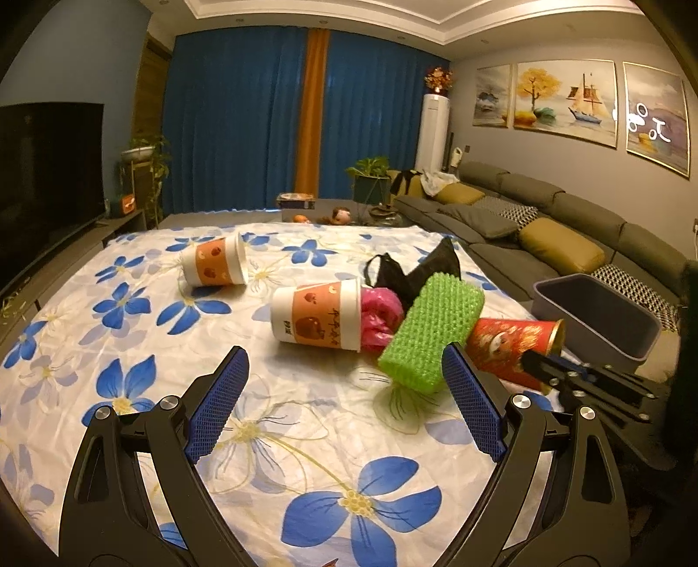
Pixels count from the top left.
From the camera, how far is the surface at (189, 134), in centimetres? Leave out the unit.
238.7
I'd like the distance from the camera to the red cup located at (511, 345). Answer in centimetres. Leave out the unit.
17.3
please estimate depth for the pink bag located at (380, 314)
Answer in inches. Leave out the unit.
9.6
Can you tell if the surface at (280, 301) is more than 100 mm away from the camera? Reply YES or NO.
YES
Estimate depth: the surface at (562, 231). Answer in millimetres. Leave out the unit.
1313
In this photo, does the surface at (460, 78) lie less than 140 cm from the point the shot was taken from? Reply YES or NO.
NO
